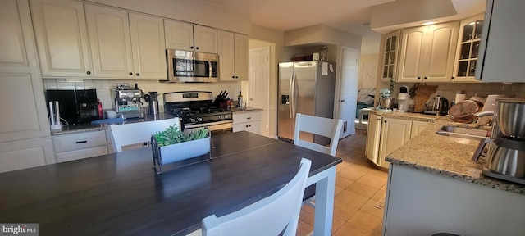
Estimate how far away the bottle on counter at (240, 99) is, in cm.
377.7
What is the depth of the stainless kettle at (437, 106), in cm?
281.6
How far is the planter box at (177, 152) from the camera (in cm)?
111.1
